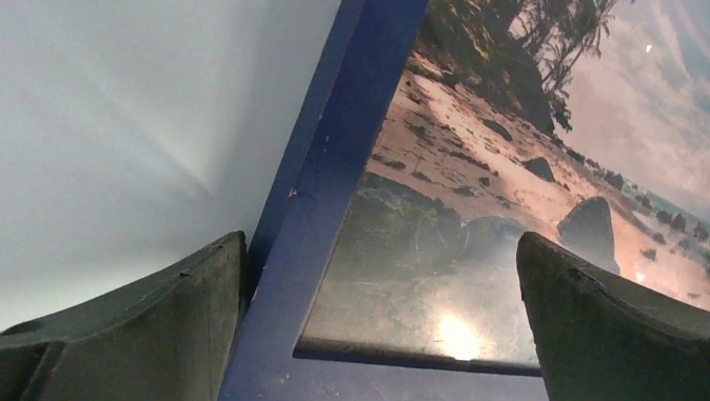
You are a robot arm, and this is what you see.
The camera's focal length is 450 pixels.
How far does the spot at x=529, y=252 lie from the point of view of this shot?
0.136 metres
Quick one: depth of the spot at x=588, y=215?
0.224 metres
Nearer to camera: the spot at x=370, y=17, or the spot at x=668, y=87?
the spot at x=370, y=17
